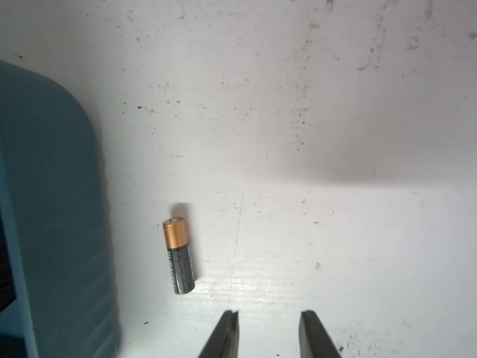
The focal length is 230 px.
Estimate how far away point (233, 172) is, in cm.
14.9
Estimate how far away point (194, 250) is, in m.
0.16
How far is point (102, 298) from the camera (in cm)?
15.8
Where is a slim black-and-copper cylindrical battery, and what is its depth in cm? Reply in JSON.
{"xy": [174, 226], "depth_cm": 14.8}
